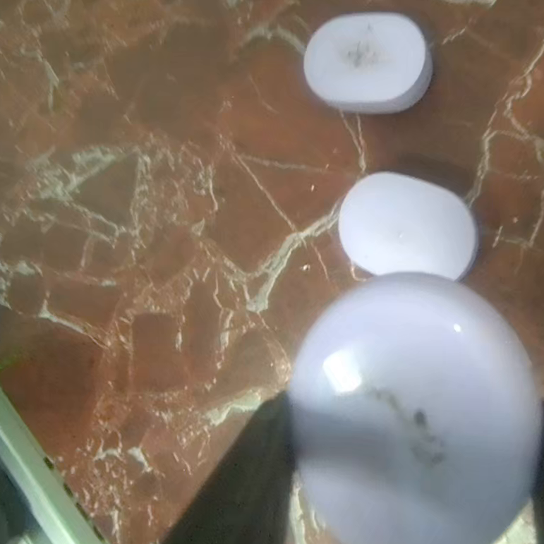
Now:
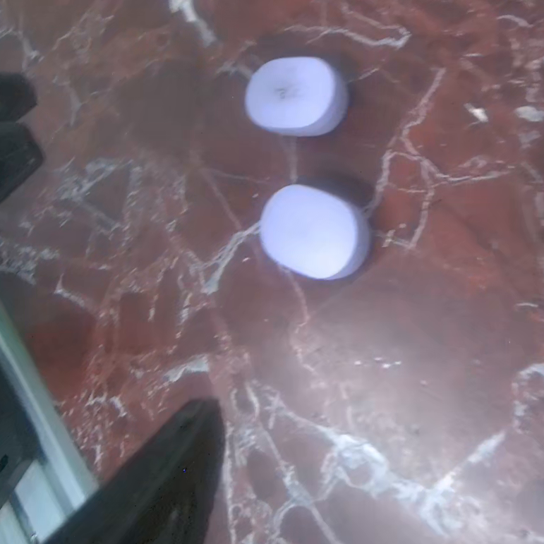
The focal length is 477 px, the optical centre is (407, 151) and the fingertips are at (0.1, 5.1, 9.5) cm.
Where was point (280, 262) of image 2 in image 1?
[362, 268]
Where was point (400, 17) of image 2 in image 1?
out of view
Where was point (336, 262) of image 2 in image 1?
[447, 265]
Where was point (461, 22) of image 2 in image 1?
out of view
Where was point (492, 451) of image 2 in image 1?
out of view
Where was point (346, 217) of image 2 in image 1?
[457, 210]
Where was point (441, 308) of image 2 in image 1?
out of view
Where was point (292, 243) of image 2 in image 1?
[384, 243]
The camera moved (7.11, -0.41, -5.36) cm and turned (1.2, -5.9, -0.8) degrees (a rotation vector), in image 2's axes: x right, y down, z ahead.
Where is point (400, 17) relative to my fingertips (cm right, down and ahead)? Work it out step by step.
In image 1: out of view, so can't triangulate
Depth by eye: about 28.8 cm
Right of the camera: about -0.4 cm
Down from the camera: about -7.5 cm
Offset = (right, down, depth) - fingertips = (-0.4, -7.5, 28.8) - (0.1, 5.1, 9.5) = (-0.5, -12.6, 19.3) cm
Between the fingers? no
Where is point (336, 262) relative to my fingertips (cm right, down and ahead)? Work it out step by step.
In image 1: (447, 265)
Lens distortion: small
With the camera's turn undone = (447, 265) rotated by (-1.2, 5.9, 0.8) degrees = (496, 278)
Shift in x = 496 - 336 = 160 px
Pixels from centre = 496 - 407 = 89 px
Depth = (focal length * move right - pixels from centre * move ahead) / shift = (477 * 7.11 - 89 * (-5.36)) / 160 = (3391.47 - (-477.04)) / 160 = 3868.51 / 160 = 24.2 cm
Right of the camera: about -3.6 cm
Down from the camera: about 5.3 cm
Offset = (right, down, depth) - fingertips = (-3.6, 5.3, 24.2) - (0.1, 5.1, 9.5) = (-3.7, 0.2, 14.7) cm
Between the fingers? no
